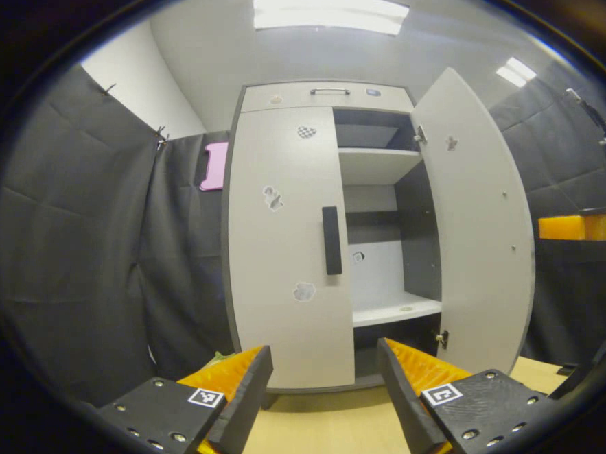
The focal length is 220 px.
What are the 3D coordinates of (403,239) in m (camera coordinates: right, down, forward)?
(0.362, 0.047, 0.733)

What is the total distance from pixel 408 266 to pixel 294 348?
50.3cm

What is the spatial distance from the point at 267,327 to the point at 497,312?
48.1 centimetres

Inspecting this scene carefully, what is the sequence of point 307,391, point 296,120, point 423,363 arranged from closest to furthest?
point 423,363
point 307,391
point 296,120

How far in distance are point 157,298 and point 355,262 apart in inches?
38.85

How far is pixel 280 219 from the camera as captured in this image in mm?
471

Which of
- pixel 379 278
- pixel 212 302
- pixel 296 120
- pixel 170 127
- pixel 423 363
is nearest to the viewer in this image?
pixel 423 363

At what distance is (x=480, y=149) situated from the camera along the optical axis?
0.29 m

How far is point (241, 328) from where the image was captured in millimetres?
432

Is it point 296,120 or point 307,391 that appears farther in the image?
point 296,120

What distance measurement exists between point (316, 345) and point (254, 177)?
1.496 ft

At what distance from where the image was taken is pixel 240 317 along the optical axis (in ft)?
1.43

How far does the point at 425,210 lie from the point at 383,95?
1.441 ft

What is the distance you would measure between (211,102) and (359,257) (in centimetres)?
263.3

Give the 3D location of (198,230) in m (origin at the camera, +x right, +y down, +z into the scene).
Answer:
(-0.526, 0.012, 1.018)

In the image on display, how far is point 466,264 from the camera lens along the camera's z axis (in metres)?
0.38

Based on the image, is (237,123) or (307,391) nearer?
(307,391)

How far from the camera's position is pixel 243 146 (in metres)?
0.52

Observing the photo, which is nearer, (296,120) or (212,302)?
(296,120)

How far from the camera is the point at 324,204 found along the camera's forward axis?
474 mm

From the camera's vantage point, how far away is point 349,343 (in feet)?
1.36

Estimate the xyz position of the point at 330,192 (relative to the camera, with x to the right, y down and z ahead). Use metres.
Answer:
(0.060, -0.088, 0.479)

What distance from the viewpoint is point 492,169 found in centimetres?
27.2
